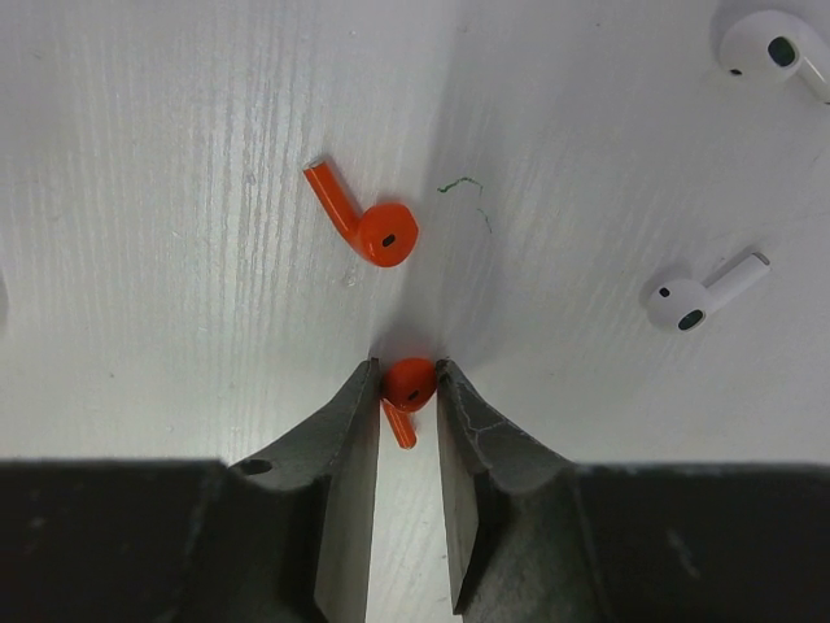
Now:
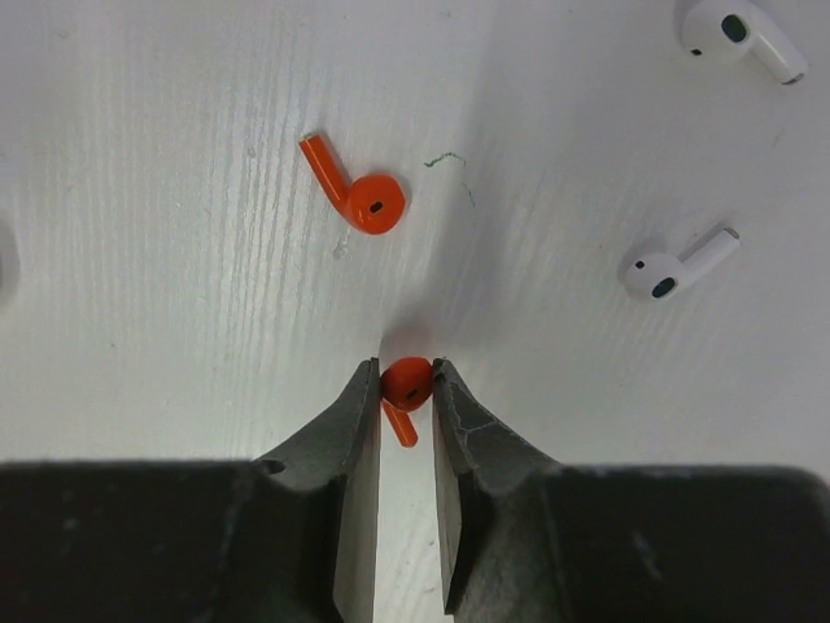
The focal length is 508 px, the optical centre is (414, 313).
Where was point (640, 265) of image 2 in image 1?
[664, 293]
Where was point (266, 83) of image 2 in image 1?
[265, 106]
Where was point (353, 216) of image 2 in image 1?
[363, 248]
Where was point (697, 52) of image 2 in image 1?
[736, 72]
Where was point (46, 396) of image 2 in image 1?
[44, 426]
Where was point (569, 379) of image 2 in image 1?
[586, 402]
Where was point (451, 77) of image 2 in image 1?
[468, 97]
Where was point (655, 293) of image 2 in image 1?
[681, 326]
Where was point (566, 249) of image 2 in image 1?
[586, 275]
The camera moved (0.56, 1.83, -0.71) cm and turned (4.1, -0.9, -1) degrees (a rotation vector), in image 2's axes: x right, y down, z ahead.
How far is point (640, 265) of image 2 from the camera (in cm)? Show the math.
Match in image 1: (664, 293)
Lens distortion: small
With the camera's turn undone = (664, 293) rotated by (-4.1, 0.9, 1) degrees = (674, 334)
Disparity in y = 334 - 265 = 69 px
Pixels from centre = 334 - 313 = 21 px
Depth = (focal length * move down - pixels from centre * move ahead) / disparity = (508 * 1.83 - 21 * (-0.71)) / 69 = (929.64 - (-14.91)) / 69 = 944.55 / 69 = 13.7 cm
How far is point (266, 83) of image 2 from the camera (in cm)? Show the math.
Match in image 1: (265, 106)
Lens distortion: small
With the camera's turn undone = (265, 106) rotated by (-4.1, 0.9, 1) degrees = (281, 146)
Disparity in y = 146 - 83 = 63 px
Pixels from centre = 146 - 313 = -167 px
Depth = (focal length * move down - pixels from centre * move ahead) / disparity = (508 * 1.83 - (-167) * (-0.71)) / 63 = (929.64 - 118.57) / 63 = 811.07 / 63 = 12.9 cm
